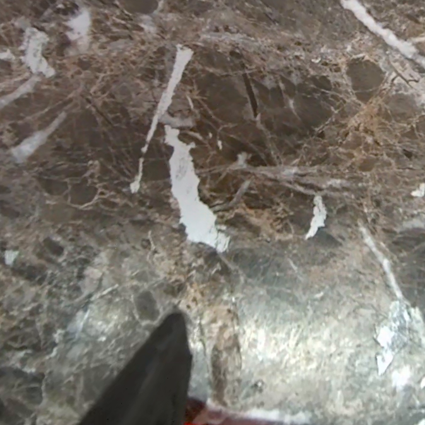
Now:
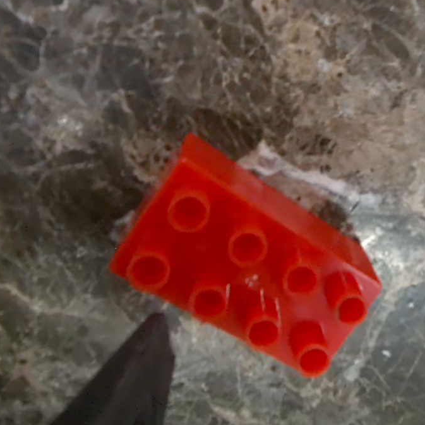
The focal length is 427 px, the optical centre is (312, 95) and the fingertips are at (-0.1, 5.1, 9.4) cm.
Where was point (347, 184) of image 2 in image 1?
[280, 411]
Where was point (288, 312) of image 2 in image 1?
out of view
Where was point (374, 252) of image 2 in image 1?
out of view
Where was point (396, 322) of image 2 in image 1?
out of view
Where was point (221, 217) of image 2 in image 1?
out of view
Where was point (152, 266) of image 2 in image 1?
out of view
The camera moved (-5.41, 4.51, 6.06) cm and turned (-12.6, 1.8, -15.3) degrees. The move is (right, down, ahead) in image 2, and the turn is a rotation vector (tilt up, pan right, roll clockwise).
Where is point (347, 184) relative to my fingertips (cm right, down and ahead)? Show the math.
In image 1: (280, 411)
Lens distortion: small
Without the rotation = (280, 411) rotated by (12.6, -1.8, 15.3) degrees = (210, 268)
Disparity in x = 210 − 347 = -137 px
Pixels from centre = 210 − 312 = -102 px
Depth = (focal length × move right − pixels from centre × move ahead) ÷ disparity = (427 × (-5.41) − (-102) × 6.06) ÷ (-137) = (-2310.07 − (-618.12)) ÷ (-137) = -1691.95 ÷ (-137) = 12.3 cm
Right of the camera ≈ 1.0 cm
Down from the camera ≈ 2.4 cm
From the fingertips = (right, down, depth) − fingertips = (1.0, 2.4, 12.3) − (-0.1, 5.1, 9.4) = (1.1, -2.7, 2.9) cm
Between the fingers? no
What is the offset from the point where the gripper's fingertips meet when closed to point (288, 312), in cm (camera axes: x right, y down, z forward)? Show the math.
In image 1: out of view, so can't triangulate
Depth ≈ 11.1 cm
Right of the camera ≈ -0.6 cm
Down from the camera ≈ 5.3 cm
From the fingertips = (right, down, depth) − fingertips = (-0.6, 5.3, 11.1) − (-0.1, 5.1, 9.4) = (-0.5, 0.2, 1.7) cm
Between the fingers? maybe
